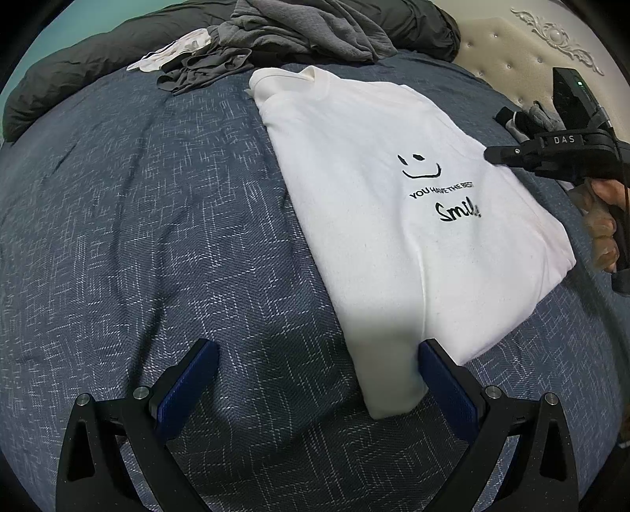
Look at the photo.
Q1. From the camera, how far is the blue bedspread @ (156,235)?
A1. About 116 mm.

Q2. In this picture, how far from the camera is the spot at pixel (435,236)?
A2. About 113 mm.

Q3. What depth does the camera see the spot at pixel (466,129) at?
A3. About 243 mm.

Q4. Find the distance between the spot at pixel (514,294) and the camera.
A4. About 100 mm.

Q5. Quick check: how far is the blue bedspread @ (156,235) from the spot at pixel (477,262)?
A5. About 173 mm.

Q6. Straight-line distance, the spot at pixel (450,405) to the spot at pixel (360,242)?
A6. About 75 mm.

